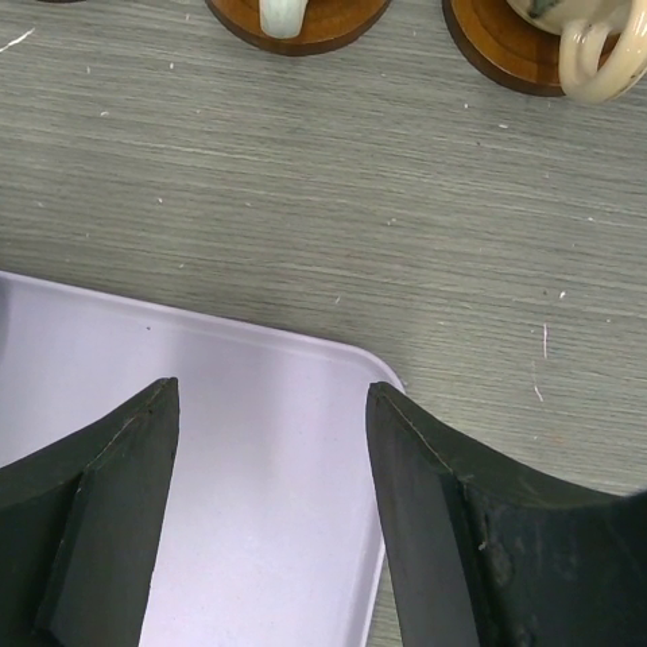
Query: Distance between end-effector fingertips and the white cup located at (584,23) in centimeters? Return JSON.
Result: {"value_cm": 21.2}
